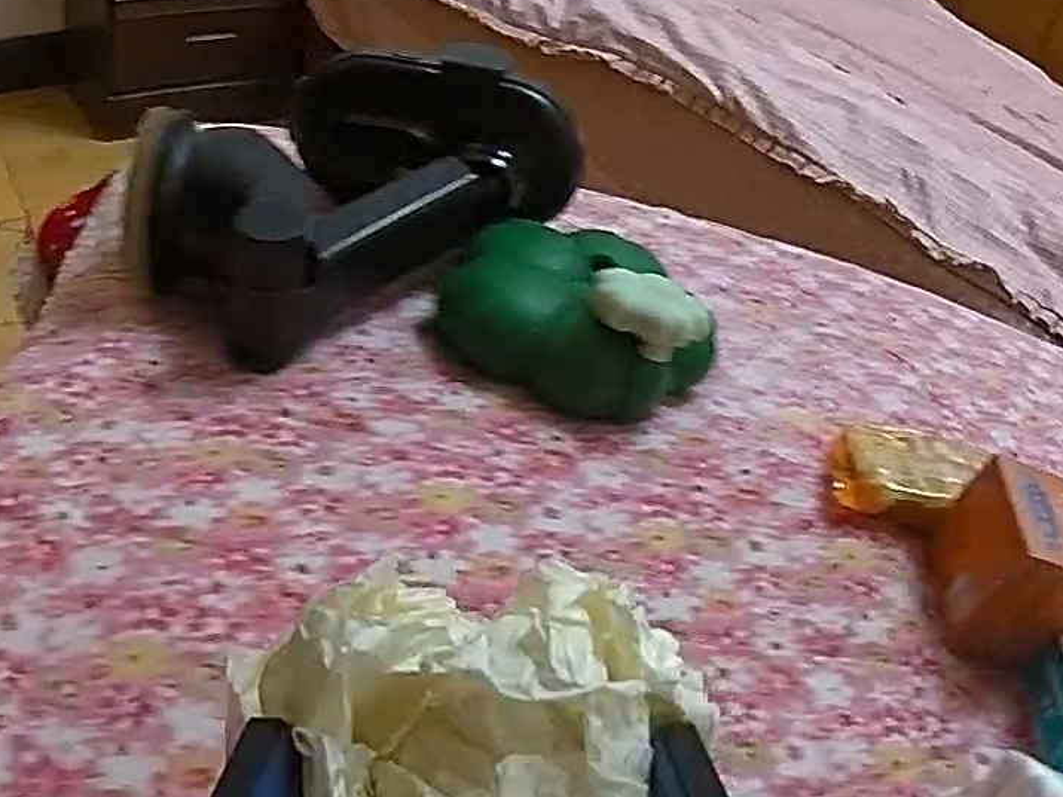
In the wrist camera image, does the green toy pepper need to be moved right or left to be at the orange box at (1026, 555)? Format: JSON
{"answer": "right"}

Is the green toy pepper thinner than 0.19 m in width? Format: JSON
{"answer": true}

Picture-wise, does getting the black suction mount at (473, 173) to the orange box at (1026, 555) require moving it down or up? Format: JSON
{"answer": "down"}

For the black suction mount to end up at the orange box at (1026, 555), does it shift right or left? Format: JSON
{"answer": "right"}

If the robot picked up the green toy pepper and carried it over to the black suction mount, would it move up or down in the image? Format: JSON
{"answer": "up"}

